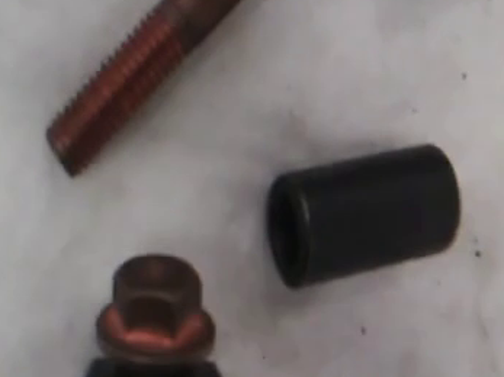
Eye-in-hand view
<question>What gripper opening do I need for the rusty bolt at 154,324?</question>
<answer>Looks like 0.014m.</answer>
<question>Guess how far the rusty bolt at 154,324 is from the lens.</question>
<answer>Depth: 0.100m.</answer>
